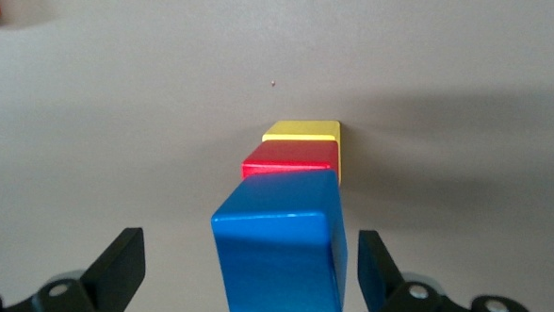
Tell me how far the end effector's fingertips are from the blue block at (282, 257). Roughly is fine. 0.03 meters.
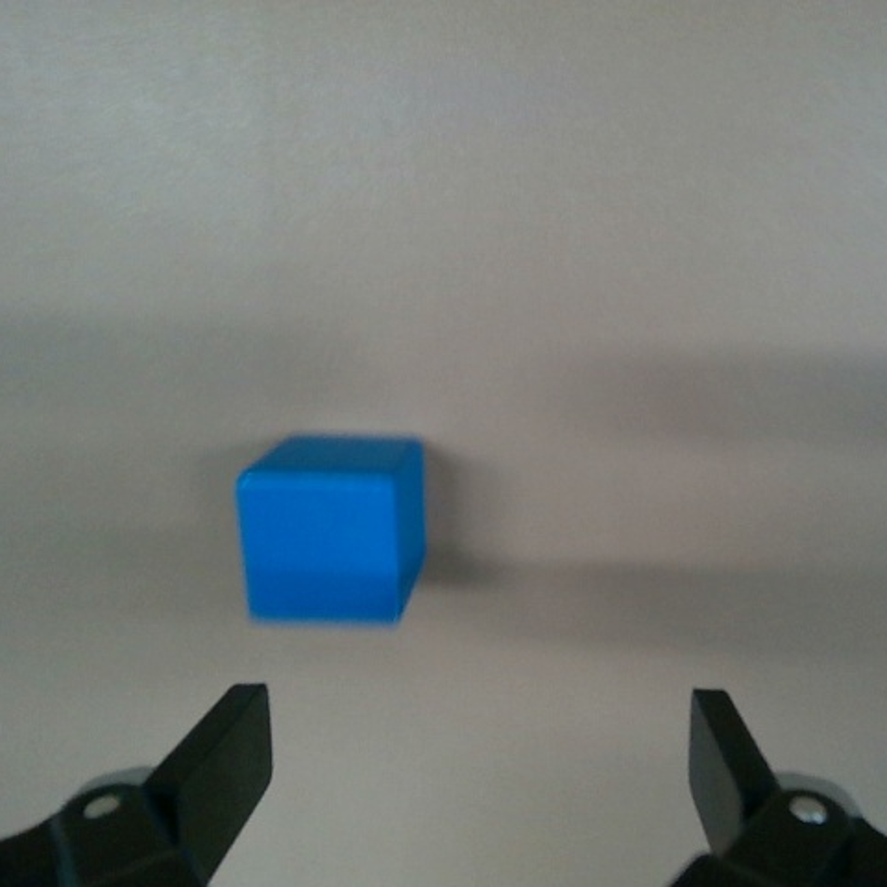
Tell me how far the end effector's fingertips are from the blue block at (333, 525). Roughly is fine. 0.08 meters.
